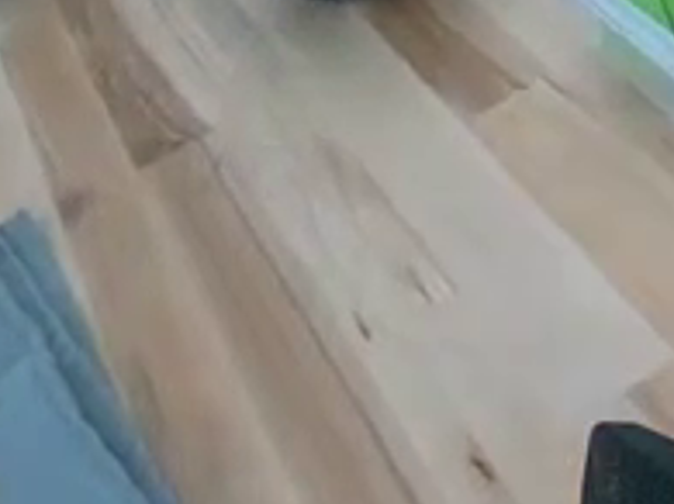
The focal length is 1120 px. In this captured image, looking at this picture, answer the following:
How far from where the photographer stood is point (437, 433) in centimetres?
39.0

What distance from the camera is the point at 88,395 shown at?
1.412 ft

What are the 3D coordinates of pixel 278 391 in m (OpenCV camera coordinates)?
(-0.023, 0.053, 0.421)

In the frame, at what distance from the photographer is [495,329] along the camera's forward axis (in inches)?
16.12

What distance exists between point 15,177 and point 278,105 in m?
0.142

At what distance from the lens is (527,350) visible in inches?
15.74

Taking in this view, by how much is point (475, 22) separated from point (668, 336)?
196 millimetres

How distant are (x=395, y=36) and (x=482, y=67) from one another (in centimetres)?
5.3

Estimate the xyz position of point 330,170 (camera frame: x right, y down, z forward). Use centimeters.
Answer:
(-0.4, -3.5, 49.1)

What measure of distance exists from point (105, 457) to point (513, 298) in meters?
0.157

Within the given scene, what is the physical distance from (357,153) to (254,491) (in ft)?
0.541

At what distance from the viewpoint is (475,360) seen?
40.4cm

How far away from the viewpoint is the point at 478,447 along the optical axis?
381 millimetres

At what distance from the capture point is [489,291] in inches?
16.62

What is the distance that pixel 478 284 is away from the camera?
1.396 ft

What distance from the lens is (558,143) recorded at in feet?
1.506

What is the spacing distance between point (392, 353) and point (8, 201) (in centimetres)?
23.6

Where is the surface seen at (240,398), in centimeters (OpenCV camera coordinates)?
(-3.7, 5.6, 42.4)
